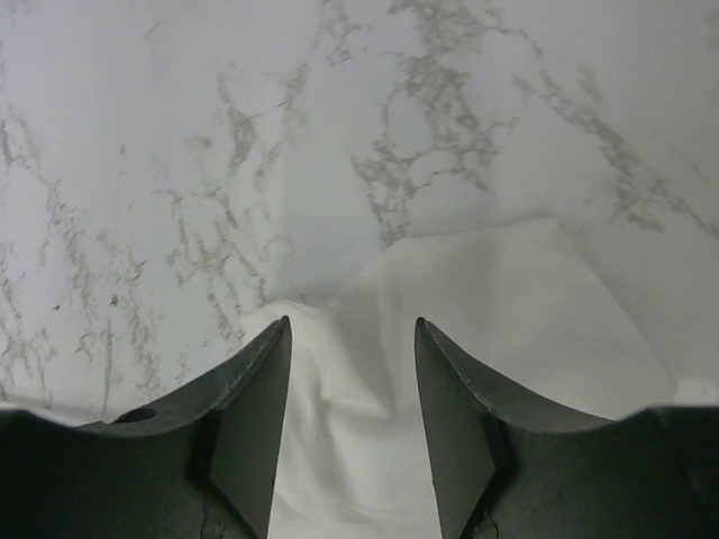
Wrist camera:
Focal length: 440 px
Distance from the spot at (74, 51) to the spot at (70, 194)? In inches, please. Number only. 3.2
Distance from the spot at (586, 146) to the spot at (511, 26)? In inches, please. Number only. 2.6
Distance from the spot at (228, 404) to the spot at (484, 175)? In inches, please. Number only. 6.3
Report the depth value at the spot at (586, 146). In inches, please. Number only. 7.6
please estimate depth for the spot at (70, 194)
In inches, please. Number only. 9.6
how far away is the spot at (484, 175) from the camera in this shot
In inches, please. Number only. 7.9
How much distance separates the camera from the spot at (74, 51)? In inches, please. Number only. 9.7
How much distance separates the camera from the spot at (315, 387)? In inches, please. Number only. 8.3
